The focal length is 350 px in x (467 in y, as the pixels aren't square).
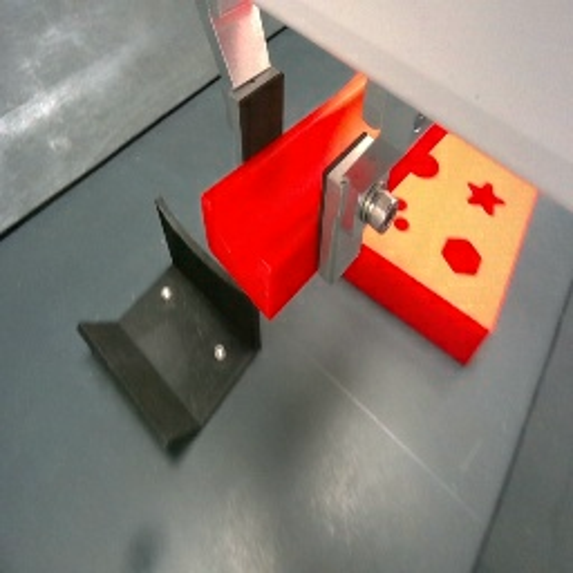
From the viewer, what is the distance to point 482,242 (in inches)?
12.66

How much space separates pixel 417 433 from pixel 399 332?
0.074 m

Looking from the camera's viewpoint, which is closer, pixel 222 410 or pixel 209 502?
pixel 209 502

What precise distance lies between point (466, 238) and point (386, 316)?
0.092 meters

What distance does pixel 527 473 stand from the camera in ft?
0.867

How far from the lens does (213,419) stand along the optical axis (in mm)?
299

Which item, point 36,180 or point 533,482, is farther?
point 36,180

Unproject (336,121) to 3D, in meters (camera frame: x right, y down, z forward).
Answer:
(0.027, -0.059, 0.167)

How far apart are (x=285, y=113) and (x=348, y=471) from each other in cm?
36.8

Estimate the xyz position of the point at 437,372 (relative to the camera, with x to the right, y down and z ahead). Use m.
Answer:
(0.144, 0.059, 0.318)

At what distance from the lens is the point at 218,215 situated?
138 millimetres

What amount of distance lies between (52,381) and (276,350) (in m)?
0.205

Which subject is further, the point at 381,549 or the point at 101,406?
the point at 101,406

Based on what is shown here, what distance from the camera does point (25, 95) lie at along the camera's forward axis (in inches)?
15.71

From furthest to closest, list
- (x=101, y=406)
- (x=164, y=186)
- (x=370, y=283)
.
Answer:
(x=164, y=186), (x=370, y=283), (x=101, y=406)

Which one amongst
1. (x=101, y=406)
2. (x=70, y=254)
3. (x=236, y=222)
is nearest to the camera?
(x=236, y=222)

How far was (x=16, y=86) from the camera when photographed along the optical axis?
1.298 feet

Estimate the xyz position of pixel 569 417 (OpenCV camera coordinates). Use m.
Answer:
(0.228, 0.078, 0.273)

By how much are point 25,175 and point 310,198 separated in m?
0.401

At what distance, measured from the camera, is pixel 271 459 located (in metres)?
0.284

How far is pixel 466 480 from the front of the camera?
277mm

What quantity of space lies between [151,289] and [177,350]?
0.204 feet

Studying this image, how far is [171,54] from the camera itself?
49.0 cm
